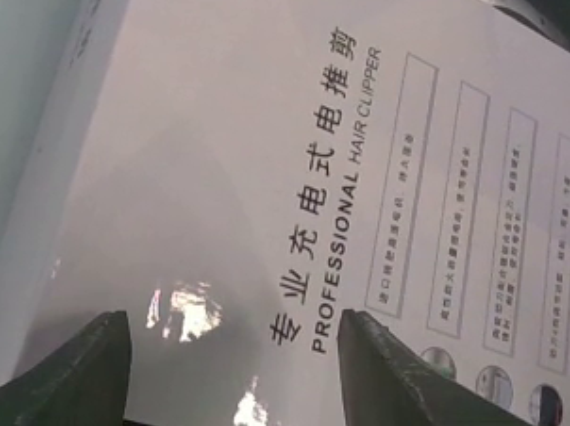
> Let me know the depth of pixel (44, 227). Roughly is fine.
6 in
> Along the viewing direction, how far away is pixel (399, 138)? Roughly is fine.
8 in
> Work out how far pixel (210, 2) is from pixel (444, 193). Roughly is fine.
3 in
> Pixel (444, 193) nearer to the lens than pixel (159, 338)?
Nope
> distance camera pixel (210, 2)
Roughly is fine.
7 in
